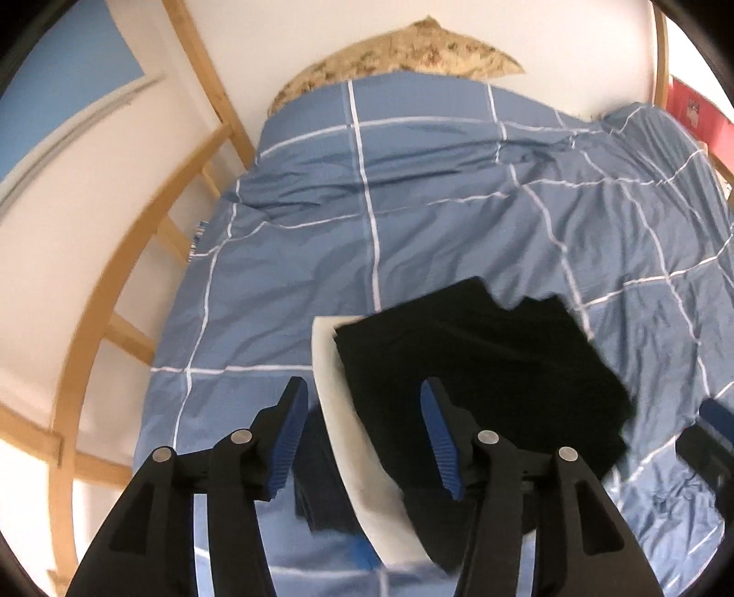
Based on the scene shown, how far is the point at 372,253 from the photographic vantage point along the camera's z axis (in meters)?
0.460

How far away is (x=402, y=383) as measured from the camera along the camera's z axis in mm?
175

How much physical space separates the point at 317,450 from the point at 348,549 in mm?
183

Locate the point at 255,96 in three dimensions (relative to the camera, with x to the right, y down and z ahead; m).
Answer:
(-0.391, -0.773, 0.742)

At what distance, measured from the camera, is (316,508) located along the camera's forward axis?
0.175 m

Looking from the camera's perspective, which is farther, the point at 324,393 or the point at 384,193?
the point at 384,193

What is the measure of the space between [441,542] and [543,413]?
0.346ft

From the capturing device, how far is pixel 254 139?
35.35 inches

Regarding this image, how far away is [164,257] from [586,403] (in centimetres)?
77.1

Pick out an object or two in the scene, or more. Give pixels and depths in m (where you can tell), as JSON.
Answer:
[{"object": "cream garment", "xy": [349, 441], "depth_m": 0.188}, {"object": "patterned pillow", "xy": [404, 51]}, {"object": "red box", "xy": [693, 115]}, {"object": "folded black pants", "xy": [482, 368], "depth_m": 0.162}]

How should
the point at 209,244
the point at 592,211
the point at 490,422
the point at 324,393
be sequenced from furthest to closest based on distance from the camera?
the point at 209,244
the point at 592,211
the point at 324,393
the point at 490,422

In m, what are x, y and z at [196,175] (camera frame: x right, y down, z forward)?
(-0.480, -0.390, 0.635)

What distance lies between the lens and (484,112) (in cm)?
48.1

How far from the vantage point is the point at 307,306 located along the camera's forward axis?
16.91 inches

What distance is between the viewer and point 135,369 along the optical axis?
0.433m

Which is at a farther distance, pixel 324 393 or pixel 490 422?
pixel 324 393

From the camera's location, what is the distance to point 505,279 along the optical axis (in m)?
0.378

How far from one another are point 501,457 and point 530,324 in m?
0.120
